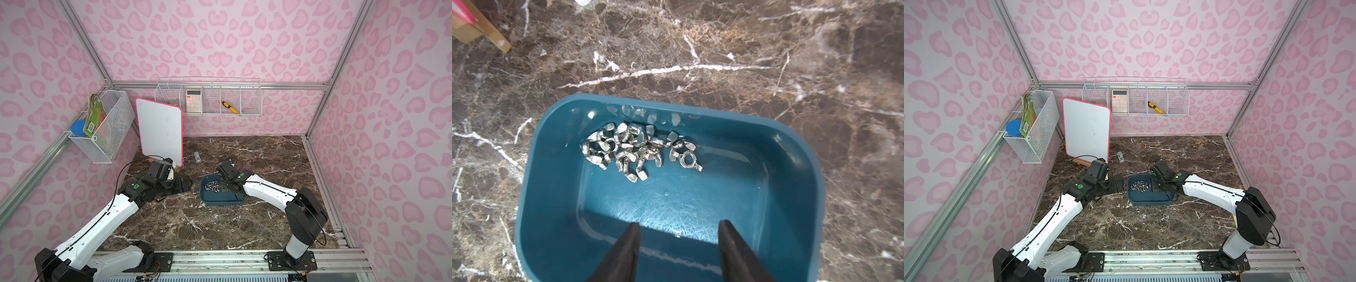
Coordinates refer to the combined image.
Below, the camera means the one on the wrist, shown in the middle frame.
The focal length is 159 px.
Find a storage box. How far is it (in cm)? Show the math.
Location: (525, 195)
Edges: (522, 188), (824, 188)
Size in pixels = 824 - 522 = 302 px
Real size: about 24.8 cm
Depth = focal length * real size / size in pixels = 159 * 24.8 / 302 = 13.1 cm
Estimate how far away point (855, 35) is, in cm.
17.8
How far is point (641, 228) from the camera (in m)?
0.191
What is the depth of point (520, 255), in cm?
14.1
